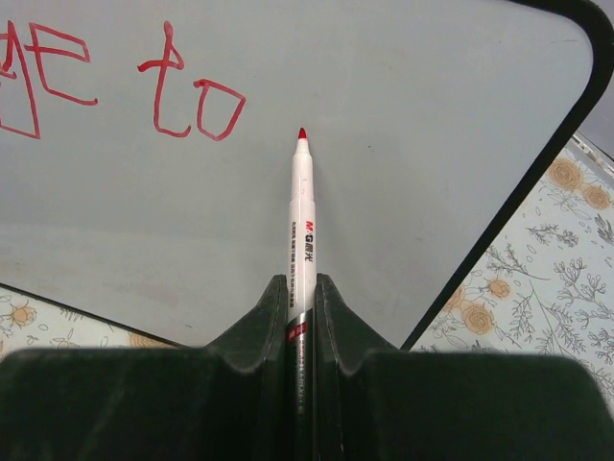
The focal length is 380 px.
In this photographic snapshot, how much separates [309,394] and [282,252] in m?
0.130

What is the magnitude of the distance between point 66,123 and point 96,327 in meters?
0.201

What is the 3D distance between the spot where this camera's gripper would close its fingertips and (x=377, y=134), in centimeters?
6.9

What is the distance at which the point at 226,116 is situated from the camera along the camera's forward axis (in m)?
0.169

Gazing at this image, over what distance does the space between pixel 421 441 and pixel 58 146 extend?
9.35 inches

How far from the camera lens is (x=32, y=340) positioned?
31.8 cm

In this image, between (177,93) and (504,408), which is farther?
(177,93)

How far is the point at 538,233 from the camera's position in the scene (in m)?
0.383

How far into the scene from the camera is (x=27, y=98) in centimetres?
18.8

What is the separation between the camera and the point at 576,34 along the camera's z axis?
0.120m

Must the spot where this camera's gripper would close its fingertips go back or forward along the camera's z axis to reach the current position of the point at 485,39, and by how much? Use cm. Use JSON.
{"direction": "back", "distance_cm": 2.1}

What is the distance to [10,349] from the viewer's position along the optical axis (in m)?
0.315

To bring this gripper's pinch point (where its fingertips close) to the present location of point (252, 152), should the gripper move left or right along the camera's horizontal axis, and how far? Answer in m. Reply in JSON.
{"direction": "left", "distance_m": 0.024}

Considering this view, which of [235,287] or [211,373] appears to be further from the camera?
[235,287]

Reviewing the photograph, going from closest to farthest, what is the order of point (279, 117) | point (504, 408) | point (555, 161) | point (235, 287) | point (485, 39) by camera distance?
point (504, 408) < point (485, 39) < point (279, 117) < point (235, 287) < point (555, 161)

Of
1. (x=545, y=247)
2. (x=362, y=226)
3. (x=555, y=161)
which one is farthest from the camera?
(x=555, y=161)

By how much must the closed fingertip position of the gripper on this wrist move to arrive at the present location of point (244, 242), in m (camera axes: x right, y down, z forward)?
(-0.035, -0.015, 0.071)

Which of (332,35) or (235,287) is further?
(235,287)

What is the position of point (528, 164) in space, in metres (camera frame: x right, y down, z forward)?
(0.090, -0.028, 0.152)

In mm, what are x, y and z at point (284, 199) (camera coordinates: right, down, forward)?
(-12, -18, 192)

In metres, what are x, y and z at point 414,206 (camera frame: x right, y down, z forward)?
(0.051, -0.014, 0.177)

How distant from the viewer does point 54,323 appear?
32.4 cm

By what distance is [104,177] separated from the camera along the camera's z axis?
212mm

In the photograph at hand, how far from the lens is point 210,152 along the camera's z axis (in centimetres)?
18.4

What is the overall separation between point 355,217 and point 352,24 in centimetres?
8.7

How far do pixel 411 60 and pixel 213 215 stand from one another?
0.422ft

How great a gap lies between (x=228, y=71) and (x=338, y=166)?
0.062 m
